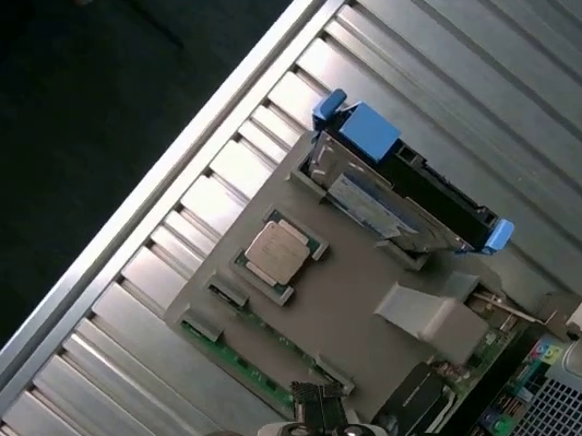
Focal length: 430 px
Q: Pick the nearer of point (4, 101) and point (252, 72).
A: point (252, 72)
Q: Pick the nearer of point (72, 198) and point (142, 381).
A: point (142, 381)
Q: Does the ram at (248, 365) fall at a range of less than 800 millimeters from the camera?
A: yes
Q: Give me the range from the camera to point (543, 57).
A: about 396 millimeters
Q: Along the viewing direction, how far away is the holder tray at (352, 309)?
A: about 363 millimeters
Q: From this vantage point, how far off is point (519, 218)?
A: about 383 millimeters
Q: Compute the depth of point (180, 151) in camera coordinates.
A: about 379 millimeters
